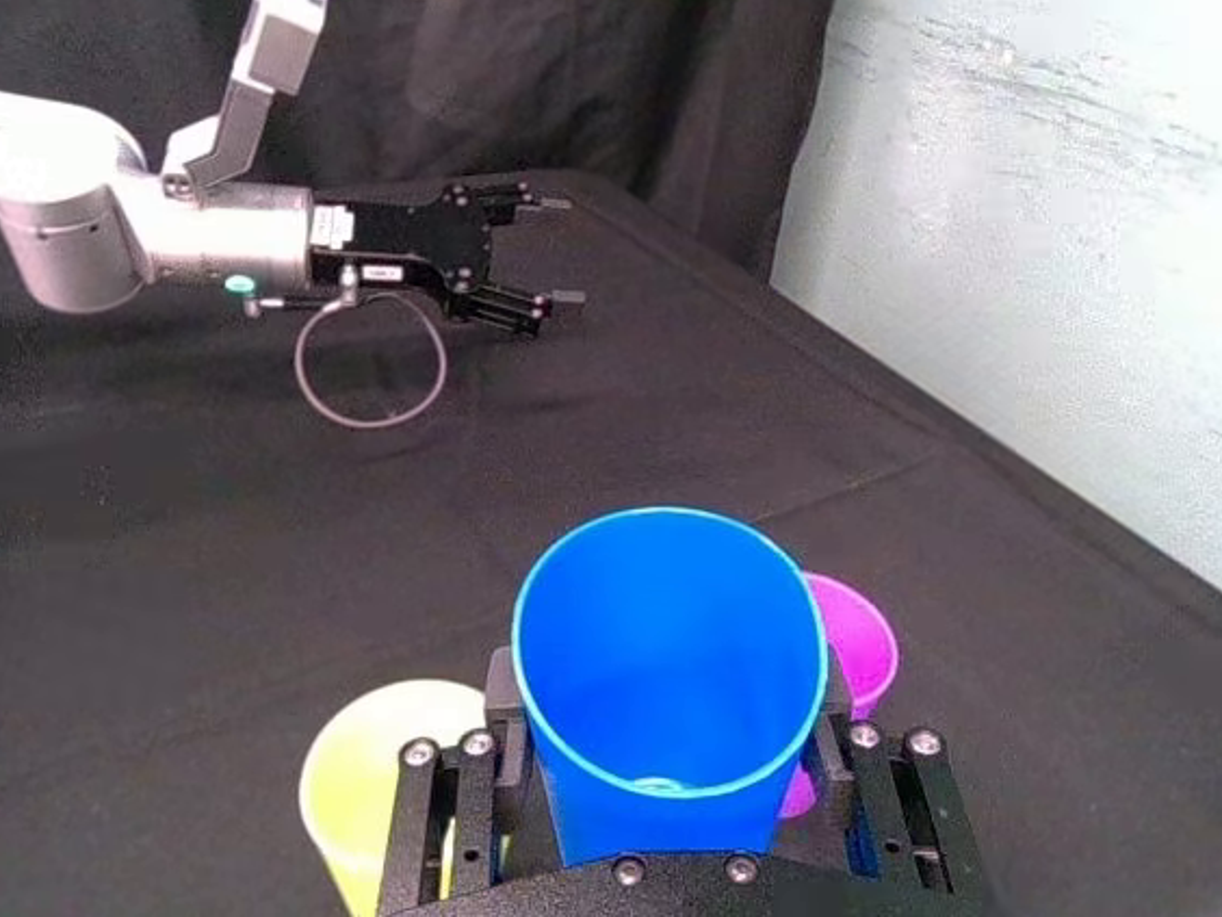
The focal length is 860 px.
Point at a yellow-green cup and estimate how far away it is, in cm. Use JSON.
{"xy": [347, 785], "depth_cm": 25.7}
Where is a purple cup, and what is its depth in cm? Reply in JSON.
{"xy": [863, 640], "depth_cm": 31.9}
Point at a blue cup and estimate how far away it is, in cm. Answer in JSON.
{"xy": [670, 644], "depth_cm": 18.7}
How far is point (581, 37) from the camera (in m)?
0.866
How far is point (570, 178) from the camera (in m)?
0.929
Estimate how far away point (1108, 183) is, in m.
0.726
